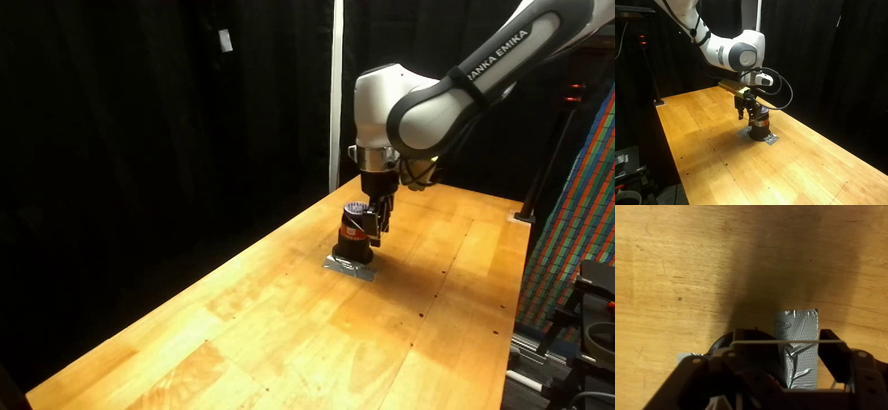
Prompt: How much distance separates the camera from the surface at (691, 264)? (Unit: millimeters) Just the number.
Response: 237

Prompt: What's the depth to the surface at (871, 394)? (Unit: millimeters) Just the number.
Response: 87

Prompt: What distance separates the surface at (674, 323) from the camera? (Unit: millimeters) Just the number.
Response: 249

